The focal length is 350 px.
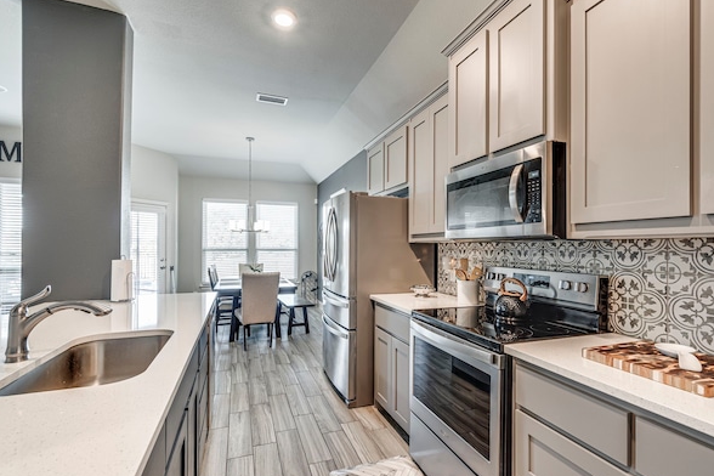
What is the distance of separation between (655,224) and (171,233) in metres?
6.66

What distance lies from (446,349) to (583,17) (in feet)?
5.06

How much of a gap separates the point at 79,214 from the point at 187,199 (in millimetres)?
4926

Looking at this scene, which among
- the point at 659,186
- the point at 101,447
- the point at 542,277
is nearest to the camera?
the point at 101,447

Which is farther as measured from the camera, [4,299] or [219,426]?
[4,299]

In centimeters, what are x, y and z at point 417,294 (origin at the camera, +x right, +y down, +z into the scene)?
(48, 45, 280)

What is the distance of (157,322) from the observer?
169cm

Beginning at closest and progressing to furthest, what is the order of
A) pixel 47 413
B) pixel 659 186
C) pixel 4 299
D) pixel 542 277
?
pixel 47 413 → pixel 659 186 → pixel 542 277 → pixel 4 299

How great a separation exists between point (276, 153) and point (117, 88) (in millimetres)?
3841

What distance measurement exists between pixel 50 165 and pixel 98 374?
1.57 m

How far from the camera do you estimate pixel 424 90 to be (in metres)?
2.84

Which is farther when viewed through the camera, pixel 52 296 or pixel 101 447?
pixel 52 296

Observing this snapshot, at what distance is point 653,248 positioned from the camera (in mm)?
1461

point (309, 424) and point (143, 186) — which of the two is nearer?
point (309, 424)

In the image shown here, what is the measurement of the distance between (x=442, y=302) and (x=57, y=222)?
8.45ft

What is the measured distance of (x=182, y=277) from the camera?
684 cm

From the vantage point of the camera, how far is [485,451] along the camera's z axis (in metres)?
1.47

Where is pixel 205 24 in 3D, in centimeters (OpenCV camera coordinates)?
(-106, -149, 252)

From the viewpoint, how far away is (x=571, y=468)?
3.74 feet

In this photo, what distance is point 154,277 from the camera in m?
5.90

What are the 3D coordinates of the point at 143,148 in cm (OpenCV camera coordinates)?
(-342, -143, 573)

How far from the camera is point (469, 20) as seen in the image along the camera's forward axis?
2134mm

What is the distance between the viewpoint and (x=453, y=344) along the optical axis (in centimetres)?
168
